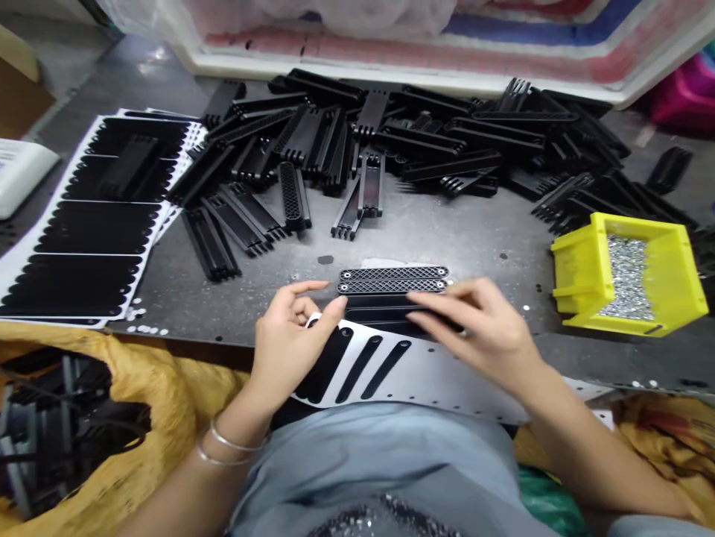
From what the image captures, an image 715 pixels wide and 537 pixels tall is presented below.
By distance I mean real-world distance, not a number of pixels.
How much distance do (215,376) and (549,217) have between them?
629 mm

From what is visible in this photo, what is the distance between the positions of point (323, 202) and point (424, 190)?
6.31 inches

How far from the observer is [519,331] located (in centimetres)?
17.2

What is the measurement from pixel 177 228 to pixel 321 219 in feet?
0.64

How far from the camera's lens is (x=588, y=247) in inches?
10.70

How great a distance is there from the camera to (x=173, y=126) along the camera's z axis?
1.278ft

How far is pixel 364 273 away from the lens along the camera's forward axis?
0.939ft

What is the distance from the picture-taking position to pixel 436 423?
0.29 meters

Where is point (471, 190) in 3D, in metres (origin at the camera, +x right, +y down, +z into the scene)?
(0.179, -0.161, 0.361)

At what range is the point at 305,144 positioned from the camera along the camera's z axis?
0.34 metres

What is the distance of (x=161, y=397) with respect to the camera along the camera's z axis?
265 mm

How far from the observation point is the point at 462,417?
1.029 feet

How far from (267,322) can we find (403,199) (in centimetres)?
29.3

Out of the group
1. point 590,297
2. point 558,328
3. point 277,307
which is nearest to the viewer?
point 277,307

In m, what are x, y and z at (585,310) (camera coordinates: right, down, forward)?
(0.264, 0.064, 0.257)

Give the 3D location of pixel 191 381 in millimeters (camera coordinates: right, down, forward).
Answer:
(-244, 221, 364)

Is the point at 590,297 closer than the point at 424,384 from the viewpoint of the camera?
Yes

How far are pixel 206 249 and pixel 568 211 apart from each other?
0.53m

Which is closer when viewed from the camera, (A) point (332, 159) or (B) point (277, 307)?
(B) point (277, 307)

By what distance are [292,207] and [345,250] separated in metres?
0.10

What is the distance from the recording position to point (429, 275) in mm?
287

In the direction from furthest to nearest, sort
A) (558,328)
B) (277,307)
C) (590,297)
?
(558,328) > (590,297) > (277,307)
